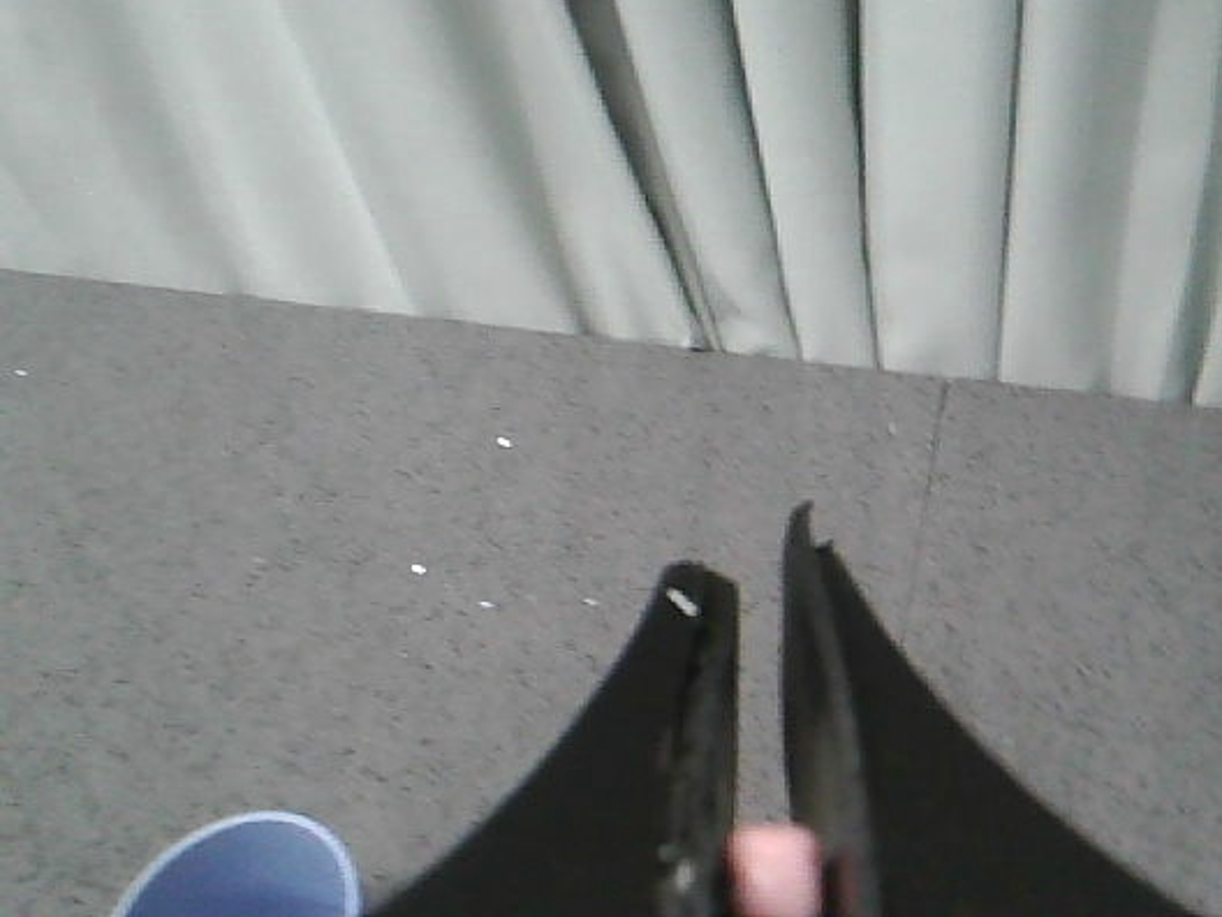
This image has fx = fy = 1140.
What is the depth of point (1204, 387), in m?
0.646
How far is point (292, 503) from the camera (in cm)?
63.8
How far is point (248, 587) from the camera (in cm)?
59.3
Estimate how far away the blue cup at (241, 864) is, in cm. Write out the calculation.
Physical size ≈ 6.5 cm
Edges: (151, 864), (352, 864)
Size in pixels = 352 - 151 = 201 px
Distance from the camera = focal length × physical size / size in pixels = 1140 × 6.5 / 201 = 36.9 cm
